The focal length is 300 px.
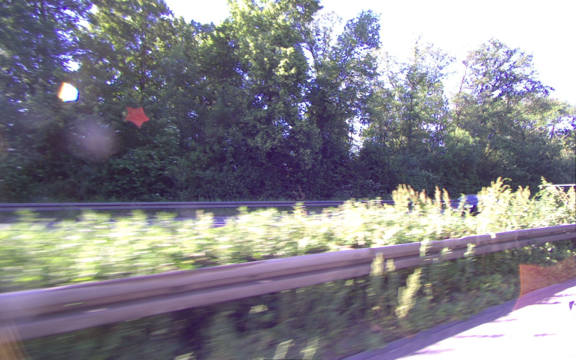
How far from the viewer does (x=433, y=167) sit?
32017 mm

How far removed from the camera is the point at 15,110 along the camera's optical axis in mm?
15108

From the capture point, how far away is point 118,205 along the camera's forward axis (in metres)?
14.2

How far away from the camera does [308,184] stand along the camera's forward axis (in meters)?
23.1

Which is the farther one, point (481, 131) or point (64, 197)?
point (481, 131)

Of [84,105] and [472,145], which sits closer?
[84,105]

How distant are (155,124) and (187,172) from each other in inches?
137

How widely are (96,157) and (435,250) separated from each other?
17736 millimetres

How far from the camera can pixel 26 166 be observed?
598 inches

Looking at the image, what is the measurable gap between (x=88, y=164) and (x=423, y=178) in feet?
91.9

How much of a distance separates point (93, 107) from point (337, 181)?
17653 millimetres

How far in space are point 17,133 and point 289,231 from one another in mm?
17786

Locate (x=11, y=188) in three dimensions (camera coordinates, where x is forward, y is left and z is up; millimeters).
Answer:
(14544, 13740, -303)

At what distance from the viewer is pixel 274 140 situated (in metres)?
20.3

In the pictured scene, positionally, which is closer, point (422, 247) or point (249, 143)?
point (422, 247)

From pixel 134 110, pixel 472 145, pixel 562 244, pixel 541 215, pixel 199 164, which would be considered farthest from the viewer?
pixel 472 145

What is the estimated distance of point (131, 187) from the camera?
56.8 ft

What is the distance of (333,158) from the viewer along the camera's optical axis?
82.8 feet

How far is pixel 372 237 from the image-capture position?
4.08m

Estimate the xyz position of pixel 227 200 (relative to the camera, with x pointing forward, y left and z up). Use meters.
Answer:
(16.99, 3.61, -1.00)

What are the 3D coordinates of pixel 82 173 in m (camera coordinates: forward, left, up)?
(16.08, 11.29, 0.44)

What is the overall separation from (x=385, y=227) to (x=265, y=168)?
1736 centimetres

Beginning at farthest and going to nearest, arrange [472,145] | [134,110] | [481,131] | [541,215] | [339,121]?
[481,131], [472,145], [339,121], [134,110], [541,215]
